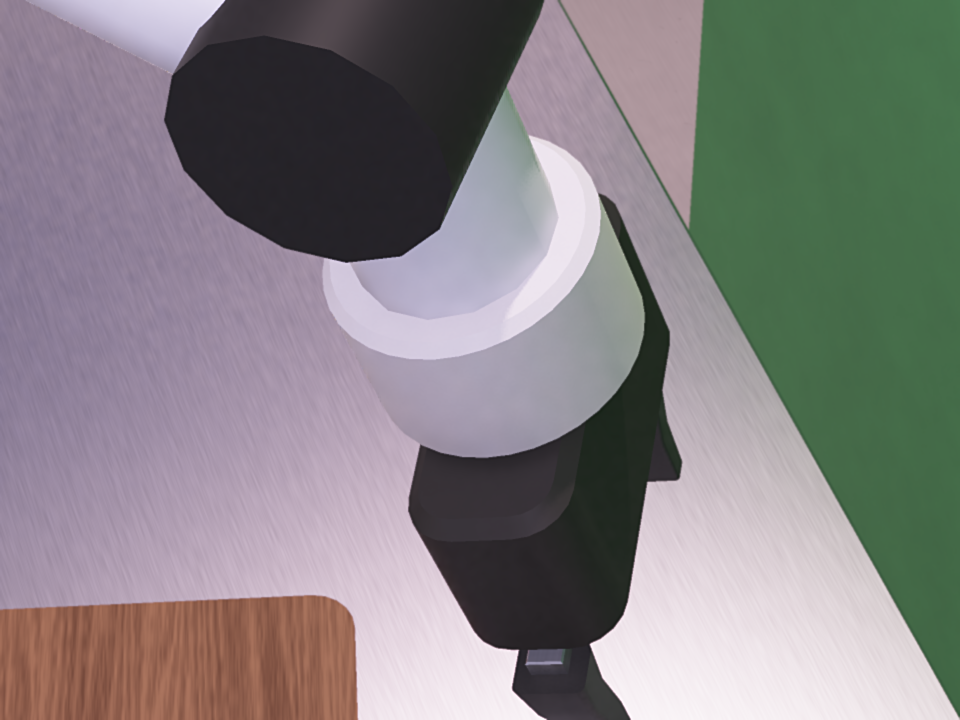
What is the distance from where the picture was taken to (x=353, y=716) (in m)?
1.00

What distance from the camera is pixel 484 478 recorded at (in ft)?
2.57

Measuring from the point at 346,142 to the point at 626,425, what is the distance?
6.39 inches

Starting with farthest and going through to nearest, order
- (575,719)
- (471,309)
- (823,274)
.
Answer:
(823,274)
(575,719)
(471,309)

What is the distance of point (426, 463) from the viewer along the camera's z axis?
0.79 m

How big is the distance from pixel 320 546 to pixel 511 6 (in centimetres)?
36.7

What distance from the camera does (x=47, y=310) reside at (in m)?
1.12

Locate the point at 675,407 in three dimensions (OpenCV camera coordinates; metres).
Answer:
(0.068, 0.017, 1.085)

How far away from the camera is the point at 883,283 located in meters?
1.34

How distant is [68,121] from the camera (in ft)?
3.87

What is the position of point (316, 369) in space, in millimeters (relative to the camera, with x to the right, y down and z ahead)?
(-58, 3, 1097)

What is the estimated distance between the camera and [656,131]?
6.673ft

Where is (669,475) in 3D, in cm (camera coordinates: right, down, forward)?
(5.6, 3.4, 91.7)

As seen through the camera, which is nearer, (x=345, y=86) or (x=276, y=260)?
(x=345, y=86)

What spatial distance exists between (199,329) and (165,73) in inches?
5.25

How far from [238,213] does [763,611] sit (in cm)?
36.0

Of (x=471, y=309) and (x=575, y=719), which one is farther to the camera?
(x=575, y=719)

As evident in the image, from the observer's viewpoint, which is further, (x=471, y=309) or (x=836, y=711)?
(x=836, y=711)

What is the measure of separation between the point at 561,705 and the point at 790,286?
2.150ft

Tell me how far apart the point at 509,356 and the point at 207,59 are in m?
0.12

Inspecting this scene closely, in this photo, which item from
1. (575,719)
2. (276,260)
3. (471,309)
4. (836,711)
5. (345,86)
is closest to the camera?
(345,86)

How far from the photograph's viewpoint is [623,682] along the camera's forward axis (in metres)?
1.01

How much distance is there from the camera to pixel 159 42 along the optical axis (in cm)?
70.9
